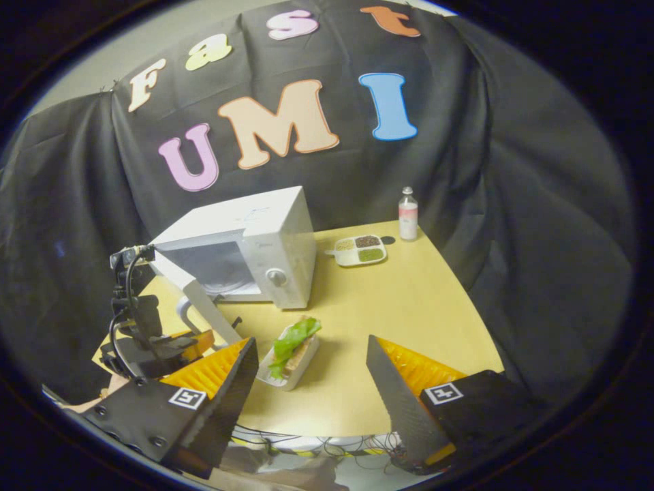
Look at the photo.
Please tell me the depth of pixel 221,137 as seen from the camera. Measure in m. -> It's 0.639 metres away.
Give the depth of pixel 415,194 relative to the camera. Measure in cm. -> About 75.3 centimetres from the camera.
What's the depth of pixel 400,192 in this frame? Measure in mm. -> It's roughly 759 millimetres from the lens.
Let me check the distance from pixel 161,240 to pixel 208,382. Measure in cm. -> Looks like 58.6 centimetres.
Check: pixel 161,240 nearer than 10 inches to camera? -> nope
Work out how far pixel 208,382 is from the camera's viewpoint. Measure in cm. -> Roughly 7.5 centimetres from the viewpoint.
